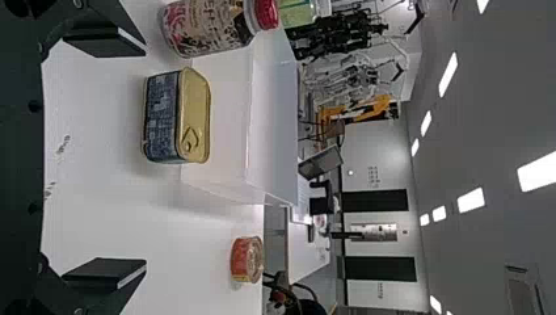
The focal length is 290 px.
Looking at this photo, is the spot at (244, 202) or the spot at (274, 221) farther from where the picture was taken?
Answer: the spot at (274, 221)
the depth at the spot at (463, 239)? Roughly is fine. Say it as you would aloud.
Answer: five hundred thirty-five centimetres
What's the camera's distance to the spot at (533, 223)? Roughly is fine. Say it as you would aloud.
Answer: three hundred thirteen centimetres
From this vantage point, how far off is the spot at (500, 232)? Roughly is fine. Say it as you would aloud.
Answer: three hundred eighty-nine centimetres
Q: distance between the spot at (411, 139) and the spot at (533, 223)? Roughly is fine. Say it as you would aloud.
Answer: six hundred thirty centimetres
Depth estimate for the spot at (411, 139), please. Roughly is fine. Say it as you would aloud.
Answer: nine hundred fourteen centimetres
Estimate the real-world distance between the spot at (244, 202) and the spot at (274, 221). Roughly is fine. Say it as you would aloud.
Answer: three hundred twenty-four centimetres
I'm wondering how far the spot at (68, 171) is from the spot at (463, 239). Roughly is fine. Say it as you would aloud.
Answer: six hundred forty-six centimetres
